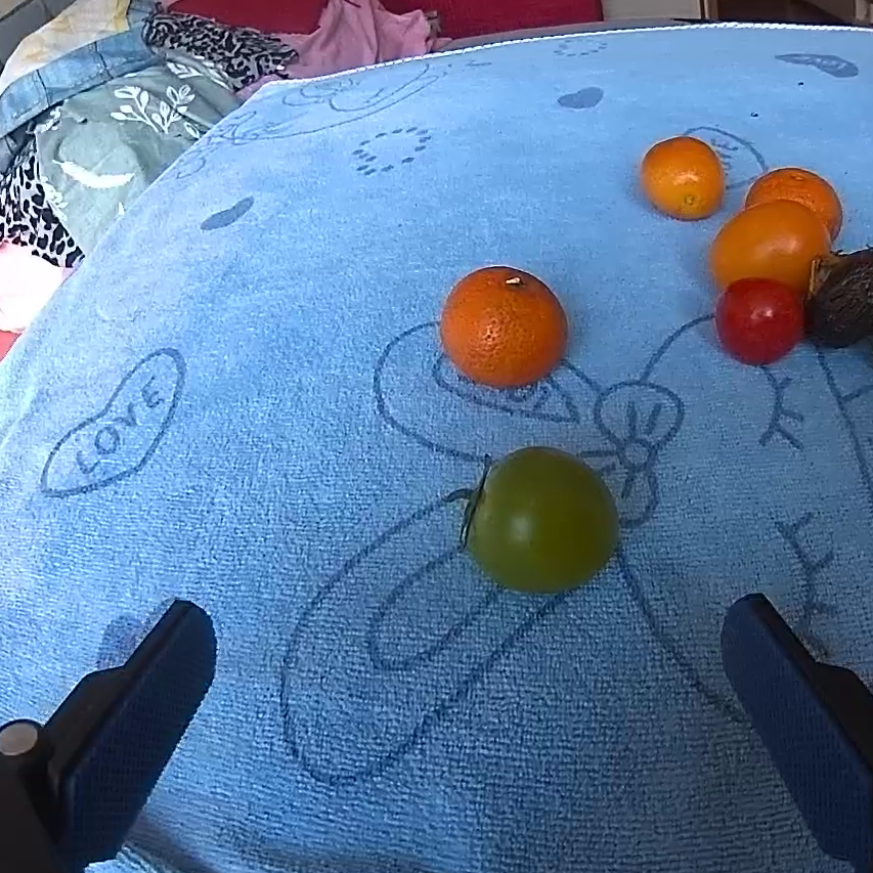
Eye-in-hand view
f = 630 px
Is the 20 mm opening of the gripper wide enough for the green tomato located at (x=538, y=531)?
No
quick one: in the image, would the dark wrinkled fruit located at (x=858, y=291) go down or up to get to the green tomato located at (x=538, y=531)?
Down
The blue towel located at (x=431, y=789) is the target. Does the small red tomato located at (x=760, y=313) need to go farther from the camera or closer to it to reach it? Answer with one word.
Closer
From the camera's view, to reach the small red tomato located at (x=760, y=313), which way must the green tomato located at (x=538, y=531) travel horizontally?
Right
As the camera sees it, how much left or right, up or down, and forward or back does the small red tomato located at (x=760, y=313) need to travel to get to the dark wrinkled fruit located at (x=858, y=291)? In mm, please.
Right: 28 mm, up: 6 mm, back: 14 mm
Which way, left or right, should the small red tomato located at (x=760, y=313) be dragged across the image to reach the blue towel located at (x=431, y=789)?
Left
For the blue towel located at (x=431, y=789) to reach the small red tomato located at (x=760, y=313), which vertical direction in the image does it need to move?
Up
